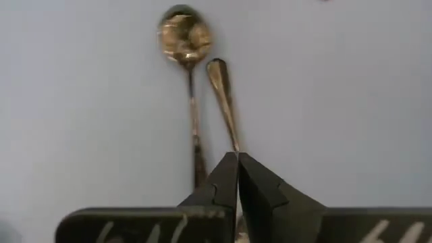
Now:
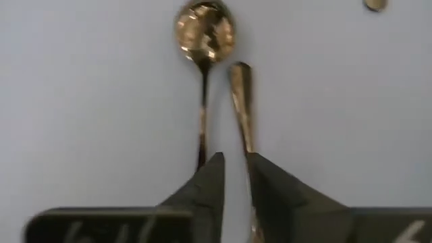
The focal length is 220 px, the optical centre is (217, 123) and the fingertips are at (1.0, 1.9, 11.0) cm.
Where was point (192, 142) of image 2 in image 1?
[185, 141]
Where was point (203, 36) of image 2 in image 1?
[180, 41]
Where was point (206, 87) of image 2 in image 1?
[192, 86]
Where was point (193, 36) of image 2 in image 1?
[172, 41]
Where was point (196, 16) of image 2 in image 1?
[172, 24]
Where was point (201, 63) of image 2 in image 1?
[185, 64]
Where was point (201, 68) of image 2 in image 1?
[186, 68]
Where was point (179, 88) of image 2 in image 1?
[168, 89]
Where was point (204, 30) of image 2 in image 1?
[180, 36]
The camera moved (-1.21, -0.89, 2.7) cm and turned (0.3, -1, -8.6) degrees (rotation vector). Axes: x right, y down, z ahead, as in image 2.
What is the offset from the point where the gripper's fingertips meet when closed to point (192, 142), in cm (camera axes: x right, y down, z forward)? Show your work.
In image 1: (185, 141)
Lens distortion: small
With the camera's turn undone = (185, 141) rotated by (-0.3, 1, 8.6) degrees = (186, 137)
Shift in x = 186 - 192 = -6 px, too small to triangulate
Depth ~ 13.9 cm
Right of the camera = (x - centre x) * depth / focal length = (192 - 217) * 13.9 / 220 = -1.6 cm
Down from the camera = (y - centre y) * depth / focal length = (142 - 123) * 13.9 / 220 = 1.2 cm
Offset = (right, down, depth) - fingertips = (-1.6, 1.2, 13.9) - (1.0, 1.9, 11.0) = (-2.6, -0.7, 2.9) cm
If I closed now, would that point be between the fingertips? no
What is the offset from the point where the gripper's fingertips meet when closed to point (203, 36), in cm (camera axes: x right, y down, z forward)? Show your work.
In image 1: (180, 41)
Lens distortion: small
With the camera's turn undone = (180, 41) rotated by (-0.3, 1, 8.6) degrees = (197, 38)
Shift in x = 197 - 203 = -6 px, too small to triangulate
Depth ~ 13.2 cm
Right of the camera = (x - centre x) * depth / focal length = (203 - 217) * 13.2 / 220 = -0.8 cm
Down from the camera = (y - centre y) * depth / focal length = (36 - 123) * 13.2 / 220 = -5.2 cm
Offset = (right, down, depth) - fingertips = (-0.8, -5.2, 13.2) - (1.0, 1.9, 11.0) = (-1.8, -7.1, 2.2) cm
If I closed now, would that point be between the fingertips? no
